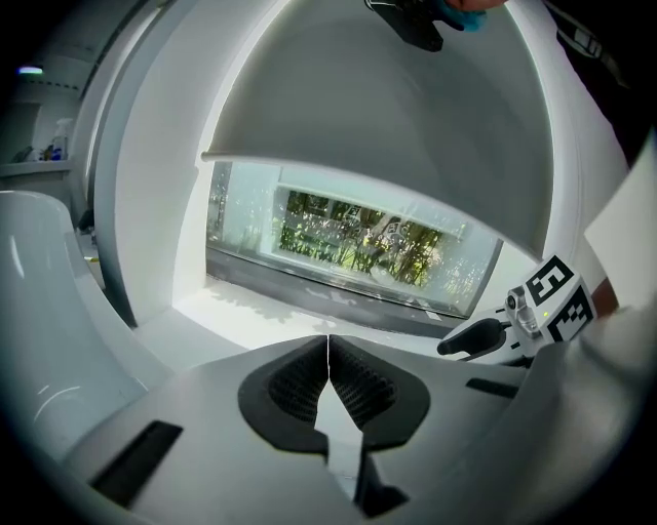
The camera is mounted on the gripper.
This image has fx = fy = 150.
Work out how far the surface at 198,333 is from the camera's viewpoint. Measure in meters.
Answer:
~0.225 m
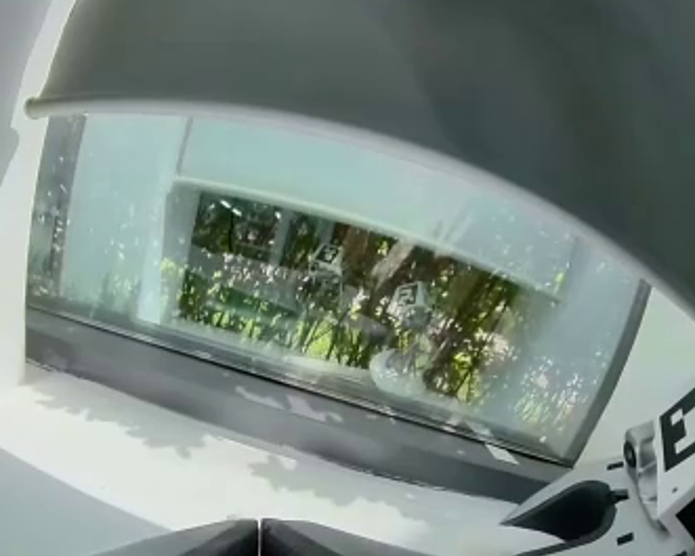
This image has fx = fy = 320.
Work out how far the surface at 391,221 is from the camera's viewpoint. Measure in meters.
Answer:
~0.559 m
